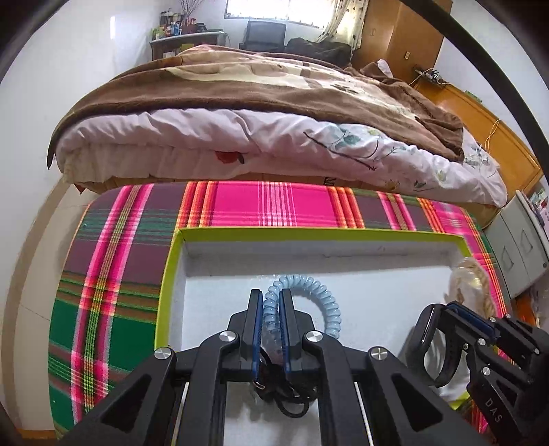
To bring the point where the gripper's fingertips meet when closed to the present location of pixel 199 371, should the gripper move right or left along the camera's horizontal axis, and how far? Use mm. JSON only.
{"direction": "left", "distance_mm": 24}

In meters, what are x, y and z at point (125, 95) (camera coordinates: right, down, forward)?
(-0.380, -0.375, 0.350)

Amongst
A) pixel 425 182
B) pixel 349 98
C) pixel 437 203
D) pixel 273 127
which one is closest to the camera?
pixel 437 203

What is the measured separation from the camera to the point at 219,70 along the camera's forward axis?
1.789ft

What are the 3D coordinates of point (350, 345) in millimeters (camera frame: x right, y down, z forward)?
(54, 73, 125)

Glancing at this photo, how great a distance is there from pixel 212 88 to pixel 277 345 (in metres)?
0.632

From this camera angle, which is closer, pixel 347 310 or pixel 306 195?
pixel 347 310

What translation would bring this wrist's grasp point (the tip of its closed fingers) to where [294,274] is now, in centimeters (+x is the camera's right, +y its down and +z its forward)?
(1.6, -1.0, 1.6)

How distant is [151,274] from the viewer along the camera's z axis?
0.136 metres

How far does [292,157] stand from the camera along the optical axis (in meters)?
0.426

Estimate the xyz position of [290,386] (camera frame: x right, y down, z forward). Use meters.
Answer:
(0.010, 0.080, 0.095)

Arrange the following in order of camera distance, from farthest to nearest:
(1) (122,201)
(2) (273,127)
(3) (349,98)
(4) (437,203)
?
1. (3) (349,98)
2. (2) (273,127)
3. (4) (437,203)
4. (1) (122,201)

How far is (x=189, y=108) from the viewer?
14.94 inches

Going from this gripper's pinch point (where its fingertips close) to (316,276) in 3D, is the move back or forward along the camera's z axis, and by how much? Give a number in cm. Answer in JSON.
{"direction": "forward", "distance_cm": 2.2}

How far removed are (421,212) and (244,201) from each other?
0.222 meters

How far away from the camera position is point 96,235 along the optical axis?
14.4 cm

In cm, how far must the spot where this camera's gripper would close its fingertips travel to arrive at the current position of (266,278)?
1.9

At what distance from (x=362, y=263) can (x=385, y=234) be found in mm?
31

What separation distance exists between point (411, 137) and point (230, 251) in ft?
2.458

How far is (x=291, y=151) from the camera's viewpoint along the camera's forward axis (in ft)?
1.368

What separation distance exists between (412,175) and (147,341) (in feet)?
2.054

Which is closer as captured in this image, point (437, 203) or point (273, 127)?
point (437, 203)

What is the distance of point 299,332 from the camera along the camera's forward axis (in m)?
0.086

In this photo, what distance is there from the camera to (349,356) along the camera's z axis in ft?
0.231

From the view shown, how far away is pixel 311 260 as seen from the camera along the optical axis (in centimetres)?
15.7

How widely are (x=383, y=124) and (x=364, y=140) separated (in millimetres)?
257

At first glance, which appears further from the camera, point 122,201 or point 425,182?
point 425,182
